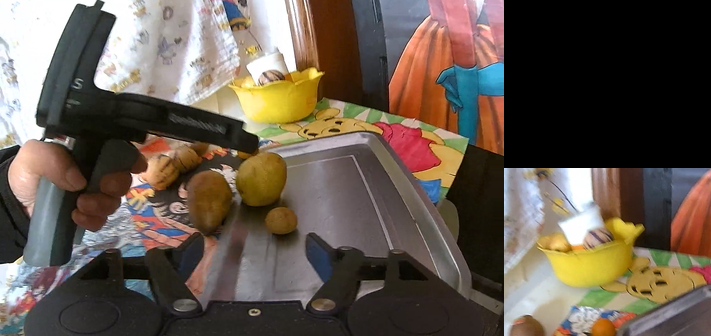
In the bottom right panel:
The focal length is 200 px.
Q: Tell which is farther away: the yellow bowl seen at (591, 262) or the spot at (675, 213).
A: spot at (675, 213)
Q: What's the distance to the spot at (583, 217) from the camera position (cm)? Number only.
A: 36.1
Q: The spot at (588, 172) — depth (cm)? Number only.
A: 51.6
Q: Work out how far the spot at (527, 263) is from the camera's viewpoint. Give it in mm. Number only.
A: 430
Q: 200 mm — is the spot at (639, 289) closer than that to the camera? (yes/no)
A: No.
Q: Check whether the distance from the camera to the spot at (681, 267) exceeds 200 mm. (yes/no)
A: Yes.
